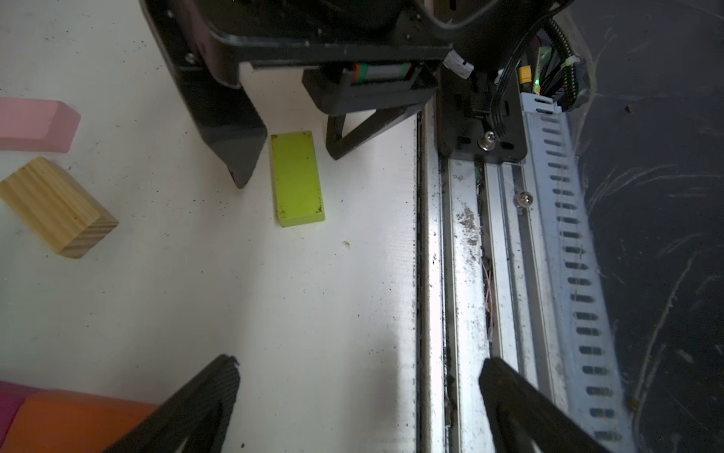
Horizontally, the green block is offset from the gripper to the left.
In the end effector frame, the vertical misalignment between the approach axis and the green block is 3 centimetres up.
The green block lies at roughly 17 centimetres from the camera.
